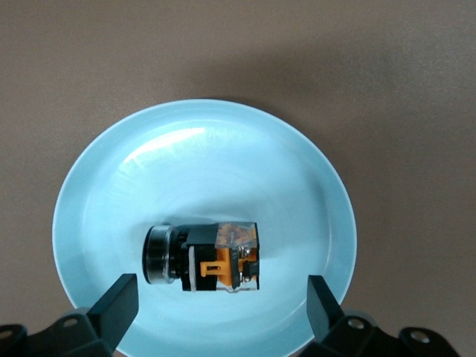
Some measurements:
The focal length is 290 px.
**Question:** Compared with the jaws, is the blue plate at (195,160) on the left or the right?
**Answer:** Left.

**Question:** Using the camera on the wrist, should the hand be nudged up or down to point right at the blue plate?
**Answer:** Up.

**Question:** How far must I push the gripper forward so the fingertips line up with the blue plate?
**Answer:** 1.6 cm.

